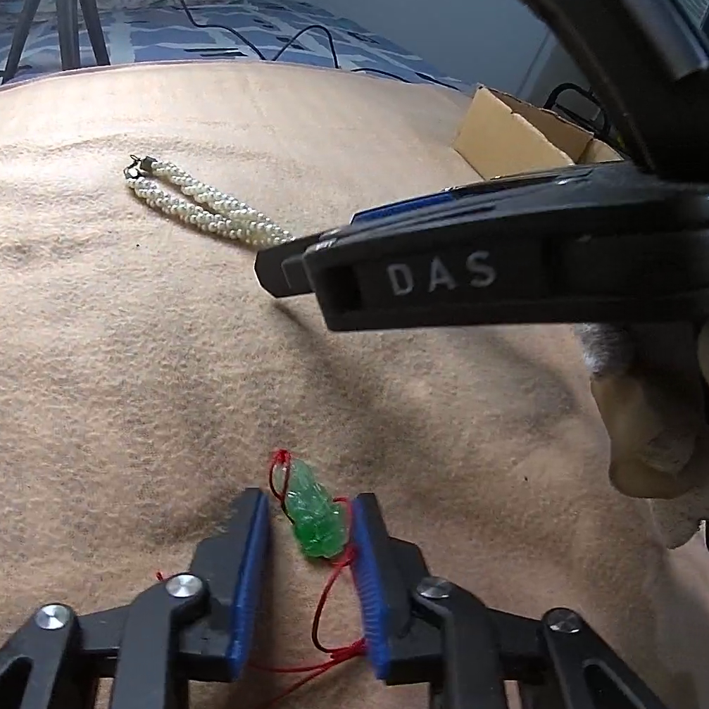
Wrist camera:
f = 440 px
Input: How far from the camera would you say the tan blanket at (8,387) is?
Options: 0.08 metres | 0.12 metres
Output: 0.12 metres
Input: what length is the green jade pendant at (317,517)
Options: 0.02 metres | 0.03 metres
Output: 0.03 metres
